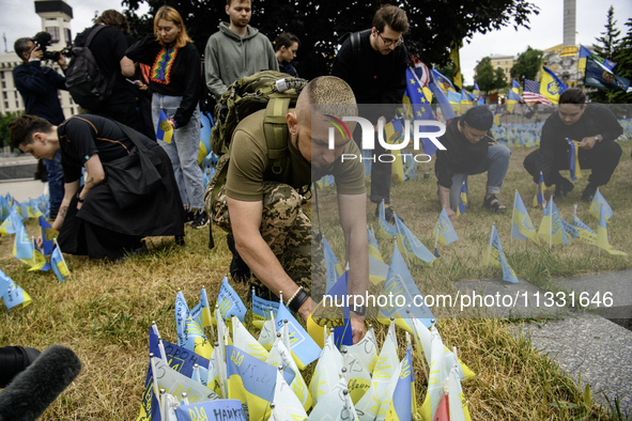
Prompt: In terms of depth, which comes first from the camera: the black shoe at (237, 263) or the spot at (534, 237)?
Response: The spot at (534, 237).

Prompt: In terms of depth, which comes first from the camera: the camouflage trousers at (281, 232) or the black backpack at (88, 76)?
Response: The camouflage trousers.

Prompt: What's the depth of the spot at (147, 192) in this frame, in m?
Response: 3.25 metres.

